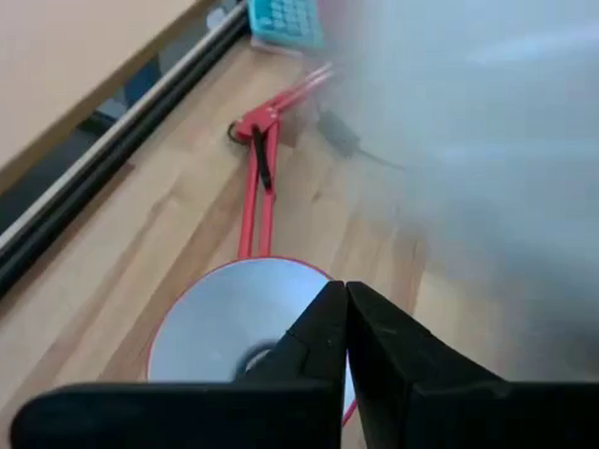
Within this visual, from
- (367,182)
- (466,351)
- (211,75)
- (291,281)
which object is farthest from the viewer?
(211,75)

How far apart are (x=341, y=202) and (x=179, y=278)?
0.637 feet

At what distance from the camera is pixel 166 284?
0.366 m

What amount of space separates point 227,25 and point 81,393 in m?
0.633

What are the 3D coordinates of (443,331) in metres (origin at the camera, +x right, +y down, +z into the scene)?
(0.142, 0.105, 0.393)

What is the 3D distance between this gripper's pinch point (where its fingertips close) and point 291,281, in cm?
15.8

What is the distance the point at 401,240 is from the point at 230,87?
294 millimetres

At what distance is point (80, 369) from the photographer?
315 mm

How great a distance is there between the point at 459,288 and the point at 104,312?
34.5cm

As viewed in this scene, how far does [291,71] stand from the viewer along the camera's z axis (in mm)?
573

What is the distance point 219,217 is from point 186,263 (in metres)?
0.061

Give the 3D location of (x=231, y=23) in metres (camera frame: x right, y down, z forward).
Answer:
(-0.099, -0.293, 0.591)

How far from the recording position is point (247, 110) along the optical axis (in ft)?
1.678

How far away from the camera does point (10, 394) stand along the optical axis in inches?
11.72

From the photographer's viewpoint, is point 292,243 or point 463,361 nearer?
point 463,361

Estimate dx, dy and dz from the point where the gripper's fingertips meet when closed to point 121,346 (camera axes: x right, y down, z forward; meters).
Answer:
(-0.158, 0.079, 0.221)

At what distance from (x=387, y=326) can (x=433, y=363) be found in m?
0.015

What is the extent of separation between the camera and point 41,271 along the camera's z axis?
0.352 m

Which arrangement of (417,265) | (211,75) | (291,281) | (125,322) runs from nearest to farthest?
(291,281)
(125,322)
(417,265)
(211,75)

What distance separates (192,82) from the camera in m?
0.515

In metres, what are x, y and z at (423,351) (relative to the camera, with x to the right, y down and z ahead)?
(0.021, 0.021, 0.066)

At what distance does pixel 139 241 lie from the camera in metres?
0.385

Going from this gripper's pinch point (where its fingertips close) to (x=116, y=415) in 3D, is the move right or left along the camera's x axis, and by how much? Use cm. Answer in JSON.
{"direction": "left", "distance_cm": 2.8}

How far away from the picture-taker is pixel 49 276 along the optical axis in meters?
0.350

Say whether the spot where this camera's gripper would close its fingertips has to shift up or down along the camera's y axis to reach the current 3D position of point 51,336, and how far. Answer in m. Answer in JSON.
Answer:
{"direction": "down", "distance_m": 0.069}

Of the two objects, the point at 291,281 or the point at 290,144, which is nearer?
the point at 291,281

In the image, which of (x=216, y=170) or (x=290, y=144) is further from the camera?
(x=290, y=144)
